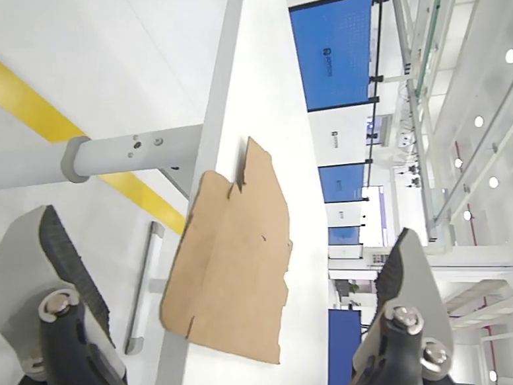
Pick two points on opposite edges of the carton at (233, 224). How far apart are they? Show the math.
True span ≈ 14.6 cm
Endpoints: (218, 350), (243, 144)
Apparent span = √((243 − 218)² + (350 − 144)²) = 208 px
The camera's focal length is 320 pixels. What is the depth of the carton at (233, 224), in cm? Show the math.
Distance from the camera = focal length × true span / apparent span = 320 × 14.6 / 208 = 22.5 cm
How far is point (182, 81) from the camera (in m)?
1.650
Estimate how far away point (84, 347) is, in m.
0.075
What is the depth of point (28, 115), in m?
0.829
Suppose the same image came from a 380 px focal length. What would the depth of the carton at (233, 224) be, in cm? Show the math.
Distance from the camera = focal length × true span / apparent span = 380 × 14.6 / 208 = 26.7 cm
